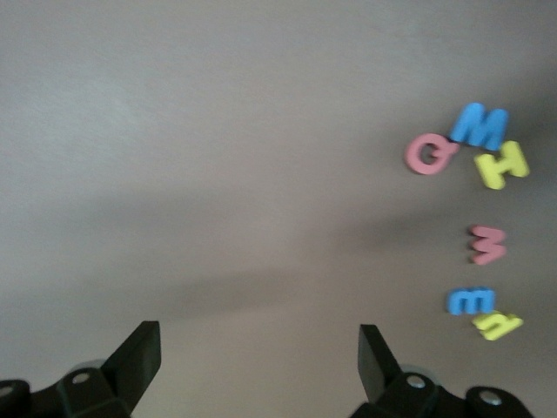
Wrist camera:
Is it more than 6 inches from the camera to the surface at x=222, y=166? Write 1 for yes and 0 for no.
1

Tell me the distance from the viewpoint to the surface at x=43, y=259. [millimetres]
313 millimetres.

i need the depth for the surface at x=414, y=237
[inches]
11.6 inches.

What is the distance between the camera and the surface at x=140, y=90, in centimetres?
27.0 centimetres.

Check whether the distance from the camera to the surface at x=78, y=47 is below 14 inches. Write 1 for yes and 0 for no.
1

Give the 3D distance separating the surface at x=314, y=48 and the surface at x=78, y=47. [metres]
0.185 metres.

